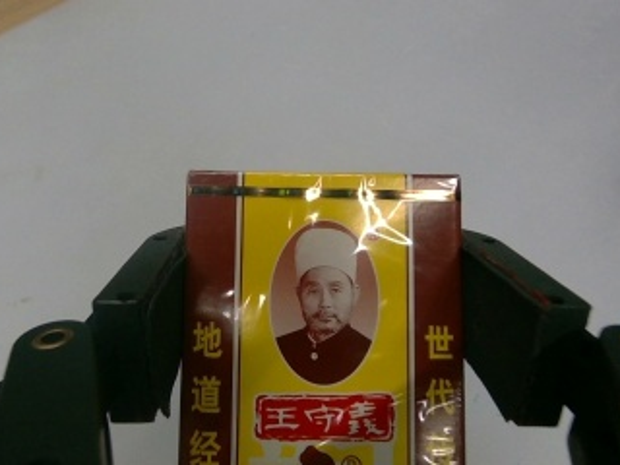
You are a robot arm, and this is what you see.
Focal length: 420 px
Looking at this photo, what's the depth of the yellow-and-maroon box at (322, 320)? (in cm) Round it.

8 cm

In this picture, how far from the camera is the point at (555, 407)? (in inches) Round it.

3 in

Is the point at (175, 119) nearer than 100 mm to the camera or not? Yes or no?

no

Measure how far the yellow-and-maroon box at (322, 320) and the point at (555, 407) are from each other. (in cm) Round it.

4 cm

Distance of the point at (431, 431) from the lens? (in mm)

80 mm

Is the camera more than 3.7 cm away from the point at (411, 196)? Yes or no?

yes

